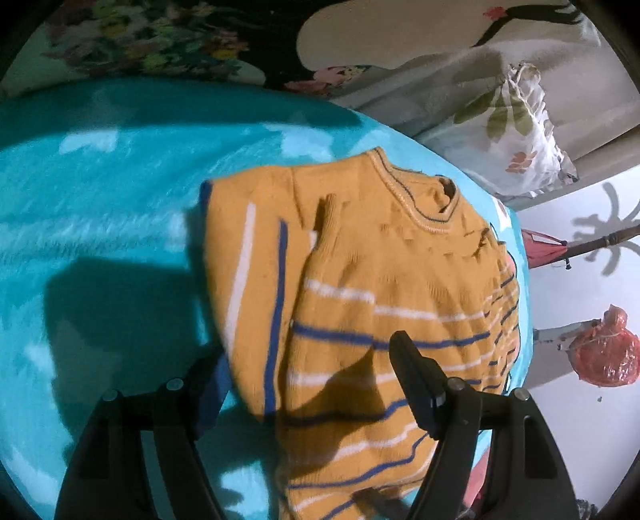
How far back from the lens is the pillows @ x=508, y=132 in inches? Round it. 8 in
Depth check: which is nearer the camera, the spot at x=197, y=170 or the spot at x=224, y=358? The spot at x=224, y=358
Depth estimate for the spot at x=237, y=89, please. Use inches. Round it. 5 in
I'm trying to tell which is farther from the camera, the spot at x=292, y=87 or the spot at x=398, y=466. The spot at x=292, y=87
which is nearer, the spot at x=321, y=230 or the spot at x=437, y=274 The spot at x=321, y=230
What is the direct line distance between the spot at x=197, y=170 and the pillows @ x=508, y=132 in inches? Round it. 14 in
